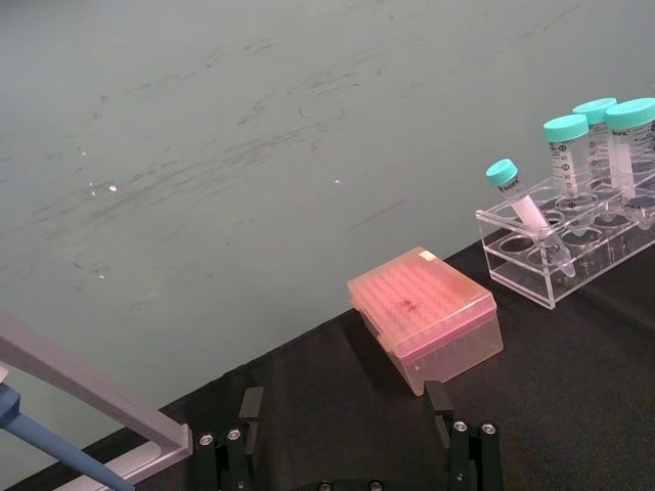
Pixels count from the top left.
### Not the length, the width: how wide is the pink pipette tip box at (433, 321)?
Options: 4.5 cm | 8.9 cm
8.9 cm

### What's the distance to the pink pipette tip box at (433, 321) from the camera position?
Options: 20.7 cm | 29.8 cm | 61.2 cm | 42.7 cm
29.8 cm

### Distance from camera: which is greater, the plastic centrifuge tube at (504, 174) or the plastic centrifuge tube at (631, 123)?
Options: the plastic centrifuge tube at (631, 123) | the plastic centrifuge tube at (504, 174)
the plastic centrifuge tube at (504, 174)

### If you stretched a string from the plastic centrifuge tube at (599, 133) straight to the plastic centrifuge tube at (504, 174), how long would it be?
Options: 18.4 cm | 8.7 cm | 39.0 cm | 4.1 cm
8.7 cm

